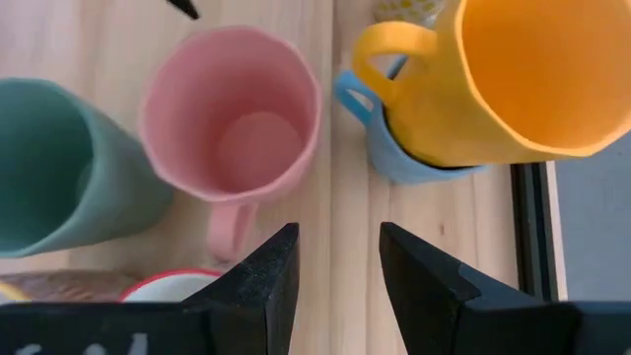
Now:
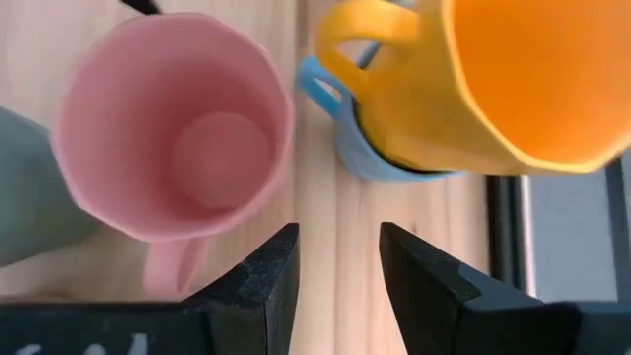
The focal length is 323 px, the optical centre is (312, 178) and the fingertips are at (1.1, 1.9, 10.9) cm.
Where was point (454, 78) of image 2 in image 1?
[465, 81]
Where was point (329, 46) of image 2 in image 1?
[364, 61]
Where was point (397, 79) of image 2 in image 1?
[420, 85]
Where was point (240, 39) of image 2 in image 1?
[283, 48]
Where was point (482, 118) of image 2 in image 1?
[491, 114]
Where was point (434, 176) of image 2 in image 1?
[459, 172]
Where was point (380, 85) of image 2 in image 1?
[405, 91]
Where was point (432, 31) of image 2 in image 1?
[446, 44]
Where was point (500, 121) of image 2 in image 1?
[508, 117]
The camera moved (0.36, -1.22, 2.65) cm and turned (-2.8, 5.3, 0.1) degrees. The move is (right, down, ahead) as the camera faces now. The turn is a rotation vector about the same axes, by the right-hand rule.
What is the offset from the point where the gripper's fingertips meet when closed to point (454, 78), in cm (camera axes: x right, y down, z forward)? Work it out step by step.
In image 1: (465, 81)
Lens distortion: small
Corrected for the turn = (465, 81) rotated by (2.8, -5.3, -0.1) degrees = (432, 67)
Parallax in x = 432 − 454 = -22 px
Pixels from centre = 432 − 312 = 120 px
Depth = (focal length × move right − pixels from centre × move ahead) / parallax = (323 × 0.36 − 120 × 2.65) / (-22) = (116.28 − 318) / (-22) = -201.72 / (-22) = 9.2 cm
Right of the camera = (x − centre x) × depth / focal length = (454 − 312) × 9.2 / 323 = 4.0 cm
Down from the camera = (y − centre y) × depth / focal length = (78 − 178) × 9.2 / 323 = -2.8 cm
From the fingertips = (right, down, depth) − fingertips = (4.0, -2.8, 9.2) − (1.1, 1.9, 10.9) = (2.9, -4.7, -1.7) cm
Is that point where the fingertips would close? no
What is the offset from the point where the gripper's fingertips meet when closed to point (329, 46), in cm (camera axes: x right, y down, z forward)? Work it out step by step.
In image 1: (364, 61)
Lens distortion: small
Corrected for the turn = (364, 61) rotated by (2.8, -5.3, -0.1) degrees = (334, 44)
Parallax in x = 334 − 329 = 5 px, too small to triangulate
Estimated depth ≈ 12.1 cm
Right of the camera = (x − centre x) × depth / focal length = (329 − 312) × 12.1 / 323 = 0.6 cm
Down from the camera = (y − centre y) × depth / focal length = (46 − 178) × 12.1 / 323 = -4.9 cm
From the fingertips = (right, down, depth) − fingertips = (0.6, -4.9, 12.1) − (1.1, 1.9, 10.9) = (-0.5, -6.8, 1.2) cm
Is that point where the fingertips would close? no
